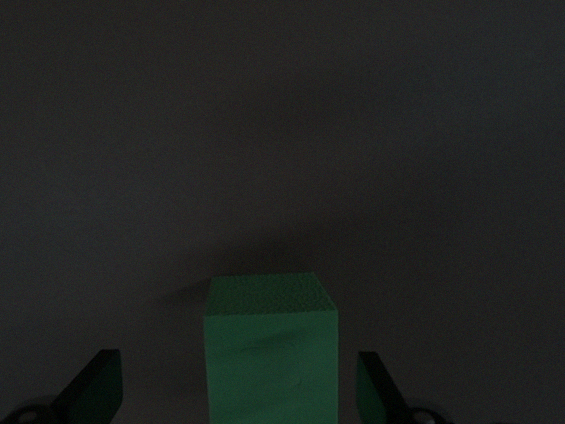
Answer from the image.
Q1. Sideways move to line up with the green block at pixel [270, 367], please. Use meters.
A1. right: 0.014

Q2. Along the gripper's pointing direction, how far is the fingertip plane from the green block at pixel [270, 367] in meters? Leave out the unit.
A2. 0.016

